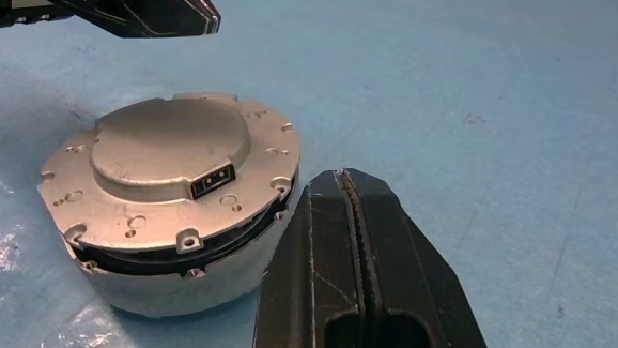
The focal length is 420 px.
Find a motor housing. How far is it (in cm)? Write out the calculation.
Location: (184, 281)
Edges: (66, 248), (301, 154)
Apparent size = √((301 − 66)² + (248 − 154)²) = 253 px
Actual size ≈ 8.0 cm
Distance from the camera = focal length × actual size / apparent size = 420 × 8.0 / 253 = 13.3 cm
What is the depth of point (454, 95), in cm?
23.7
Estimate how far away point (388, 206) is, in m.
0.078
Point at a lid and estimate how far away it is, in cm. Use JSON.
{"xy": [169, 144], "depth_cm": 14.4}
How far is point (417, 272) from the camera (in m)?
0.064
